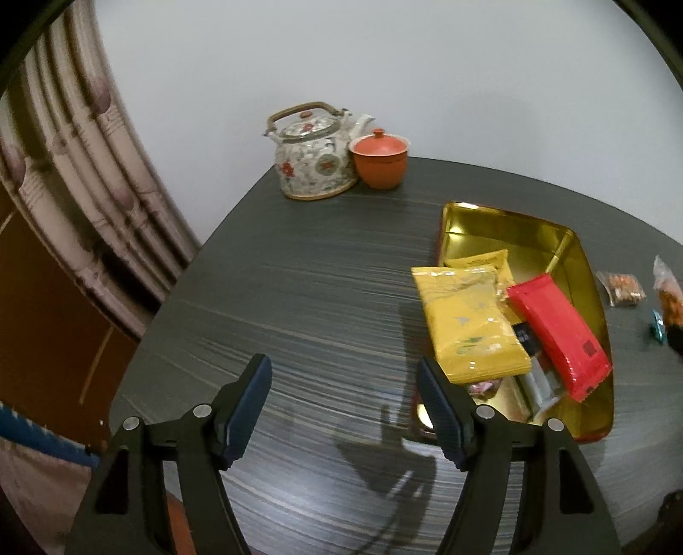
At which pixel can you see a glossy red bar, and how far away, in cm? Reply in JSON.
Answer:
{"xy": [559, 333], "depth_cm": 14.5}

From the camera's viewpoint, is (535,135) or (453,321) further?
(535,135)

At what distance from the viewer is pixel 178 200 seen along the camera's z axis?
0.733 metres

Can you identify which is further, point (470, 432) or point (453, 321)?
point (453, 321)

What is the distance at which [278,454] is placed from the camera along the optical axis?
0.588ft

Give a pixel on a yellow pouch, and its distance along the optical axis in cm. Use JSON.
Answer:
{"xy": [470, 325], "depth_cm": 15.7}

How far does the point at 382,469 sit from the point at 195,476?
0.163 metres

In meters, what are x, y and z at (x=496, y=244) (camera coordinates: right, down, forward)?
(0.187, -0.054, 0.276)

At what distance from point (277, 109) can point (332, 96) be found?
12.2cm

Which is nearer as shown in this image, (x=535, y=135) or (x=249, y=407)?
(x=249, y=407)

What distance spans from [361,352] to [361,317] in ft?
0.119

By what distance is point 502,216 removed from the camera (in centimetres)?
25.1

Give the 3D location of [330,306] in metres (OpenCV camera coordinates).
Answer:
(-0.012, 0.018, 0.262)

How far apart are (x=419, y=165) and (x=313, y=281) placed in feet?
0.982

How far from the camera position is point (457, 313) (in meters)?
0.164

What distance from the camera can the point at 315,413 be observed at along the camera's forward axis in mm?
199

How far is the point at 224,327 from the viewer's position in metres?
0.263

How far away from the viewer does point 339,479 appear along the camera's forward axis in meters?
0.163

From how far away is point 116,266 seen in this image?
1.948ft
